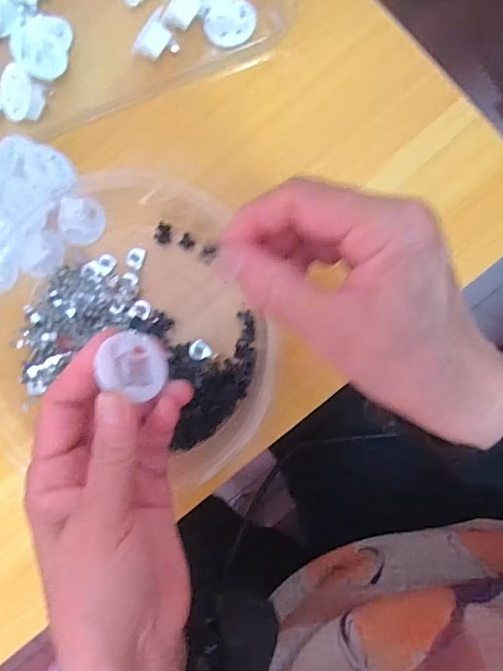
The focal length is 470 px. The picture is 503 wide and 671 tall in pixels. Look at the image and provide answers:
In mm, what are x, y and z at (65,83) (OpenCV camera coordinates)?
(-127, -172, 328)

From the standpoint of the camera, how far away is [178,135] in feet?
1.057

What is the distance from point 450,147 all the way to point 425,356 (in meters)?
0.191

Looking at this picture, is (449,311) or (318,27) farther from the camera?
(318,27)

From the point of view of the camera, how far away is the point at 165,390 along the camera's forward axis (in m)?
0.223

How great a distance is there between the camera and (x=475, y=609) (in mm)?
248

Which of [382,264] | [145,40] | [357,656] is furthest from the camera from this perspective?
[145,40]

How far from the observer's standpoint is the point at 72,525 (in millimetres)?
193

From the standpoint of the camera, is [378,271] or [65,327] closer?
[378,271]

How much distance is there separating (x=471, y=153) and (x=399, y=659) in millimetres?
302

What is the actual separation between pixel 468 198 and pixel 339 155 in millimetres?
86

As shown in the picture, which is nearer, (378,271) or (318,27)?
(378,271)

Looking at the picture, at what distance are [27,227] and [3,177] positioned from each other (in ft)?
0.109

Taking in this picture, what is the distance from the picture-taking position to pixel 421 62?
31.0 cm

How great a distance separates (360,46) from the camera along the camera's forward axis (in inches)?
12.22

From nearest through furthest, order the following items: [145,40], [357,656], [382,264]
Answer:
1. [382,264]
2. [357,656]
3. [145,40]

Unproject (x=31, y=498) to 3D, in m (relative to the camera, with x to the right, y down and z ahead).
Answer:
(-0.097, 0.072, 0.209)

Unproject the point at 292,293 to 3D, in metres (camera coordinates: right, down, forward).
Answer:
(0.017, -0.017, 0.189)

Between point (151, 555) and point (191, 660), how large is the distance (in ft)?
0.204

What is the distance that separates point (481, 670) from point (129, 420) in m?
0.219

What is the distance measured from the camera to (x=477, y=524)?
0.343 m

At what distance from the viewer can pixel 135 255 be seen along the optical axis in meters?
0.316

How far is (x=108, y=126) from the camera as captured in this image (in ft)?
1.067
